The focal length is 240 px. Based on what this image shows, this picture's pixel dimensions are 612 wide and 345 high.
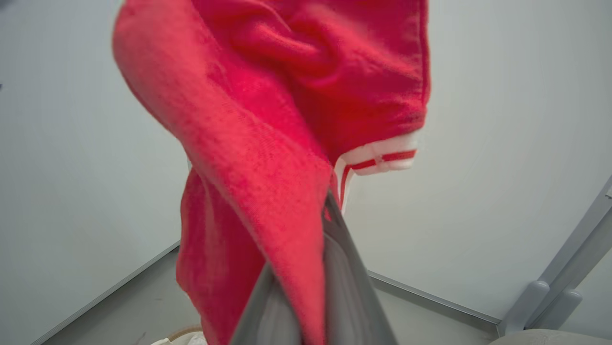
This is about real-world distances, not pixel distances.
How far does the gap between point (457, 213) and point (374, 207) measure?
7.46 inches

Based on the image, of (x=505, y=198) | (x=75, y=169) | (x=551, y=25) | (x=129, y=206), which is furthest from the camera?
(x=129, y=206)

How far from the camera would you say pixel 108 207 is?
501mm

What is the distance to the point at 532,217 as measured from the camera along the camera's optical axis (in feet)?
1.572

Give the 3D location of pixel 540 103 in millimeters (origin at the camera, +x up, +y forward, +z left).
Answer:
(126, 411, -431)

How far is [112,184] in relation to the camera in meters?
0.495

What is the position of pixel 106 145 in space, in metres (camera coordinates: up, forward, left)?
(0.053, 0.465, 0.408)

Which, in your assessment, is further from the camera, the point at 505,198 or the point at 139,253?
the point at 139,253

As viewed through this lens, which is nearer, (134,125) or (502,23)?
(502,23)

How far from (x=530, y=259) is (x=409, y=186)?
309mm

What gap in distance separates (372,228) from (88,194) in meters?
0.658

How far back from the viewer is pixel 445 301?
0.628 m

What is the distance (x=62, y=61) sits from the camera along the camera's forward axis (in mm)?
368

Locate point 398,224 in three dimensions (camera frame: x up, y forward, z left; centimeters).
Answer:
(-13.8, 60.7, -24.2)

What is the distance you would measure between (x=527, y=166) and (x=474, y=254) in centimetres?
23.8

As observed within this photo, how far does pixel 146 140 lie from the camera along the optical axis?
54.0 centimetres

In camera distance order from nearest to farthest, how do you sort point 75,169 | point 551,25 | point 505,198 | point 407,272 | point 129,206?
point 551,25, point 75,169, point 505,198, point 129,206, point 407,272

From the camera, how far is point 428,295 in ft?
2.112

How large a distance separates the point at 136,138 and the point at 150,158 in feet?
0.209

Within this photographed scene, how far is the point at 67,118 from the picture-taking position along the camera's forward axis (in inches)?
15.55

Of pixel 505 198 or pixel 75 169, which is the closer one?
pixel 75 169

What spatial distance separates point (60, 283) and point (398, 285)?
0.805 meters

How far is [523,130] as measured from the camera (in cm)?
43.6
